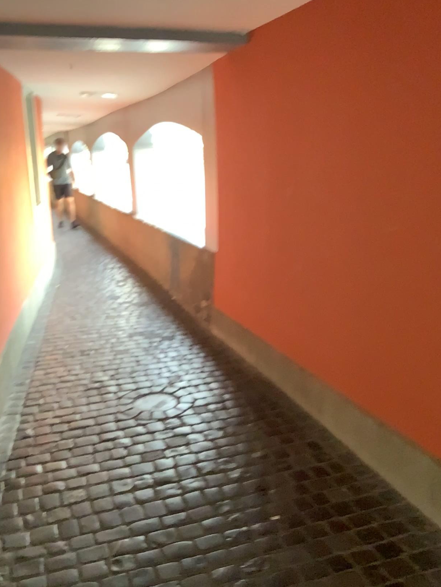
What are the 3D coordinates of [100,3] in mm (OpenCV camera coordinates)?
(-548, -1327, 2696)

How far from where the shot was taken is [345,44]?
2.58 m

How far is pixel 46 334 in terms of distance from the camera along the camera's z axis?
445cm

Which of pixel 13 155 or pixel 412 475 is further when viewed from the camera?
pixel 13 155

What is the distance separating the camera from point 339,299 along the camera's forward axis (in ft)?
9.30

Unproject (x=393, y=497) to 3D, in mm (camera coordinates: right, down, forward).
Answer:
(722, 849, 2415)

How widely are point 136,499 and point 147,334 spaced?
7.09ft

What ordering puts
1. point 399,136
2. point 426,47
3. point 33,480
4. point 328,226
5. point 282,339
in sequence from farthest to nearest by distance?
1. point 282,339
2. point 328,226
3. point 33,480
4. point 399,136
5. point 426,47

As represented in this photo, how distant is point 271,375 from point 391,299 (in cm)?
129

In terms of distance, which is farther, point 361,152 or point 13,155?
point 13,155

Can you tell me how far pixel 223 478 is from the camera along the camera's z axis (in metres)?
2.56

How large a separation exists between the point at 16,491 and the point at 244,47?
2.80 m

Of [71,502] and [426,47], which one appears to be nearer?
[426,47]

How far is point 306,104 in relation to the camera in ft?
9.62

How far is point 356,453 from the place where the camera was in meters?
2.72

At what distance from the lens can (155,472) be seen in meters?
2.60

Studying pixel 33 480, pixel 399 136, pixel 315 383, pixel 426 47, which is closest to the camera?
pixel 426 47

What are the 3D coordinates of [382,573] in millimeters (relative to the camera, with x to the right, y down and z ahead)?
(560, 965, 1991)

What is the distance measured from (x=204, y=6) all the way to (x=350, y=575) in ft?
8.40

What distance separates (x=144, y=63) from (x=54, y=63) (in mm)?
618

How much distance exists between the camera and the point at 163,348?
13.7ft

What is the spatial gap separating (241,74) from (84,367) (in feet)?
7.00

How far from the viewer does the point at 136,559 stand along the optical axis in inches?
81.1
